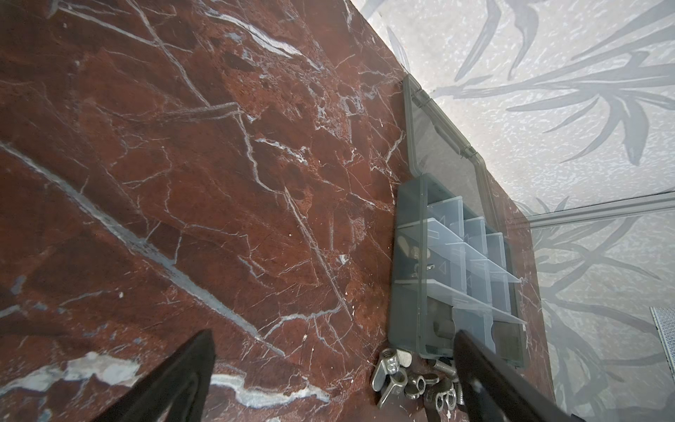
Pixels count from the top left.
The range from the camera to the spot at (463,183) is 48.9 centimeters.
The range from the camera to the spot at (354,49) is 34.7 centimeters.
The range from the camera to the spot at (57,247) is 12.8 centimeters.
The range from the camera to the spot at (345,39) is 33.6 centimeters.
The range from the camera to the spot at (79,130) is 14.3 centimeters.
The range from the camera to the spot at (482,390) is 8.0 centimeters.
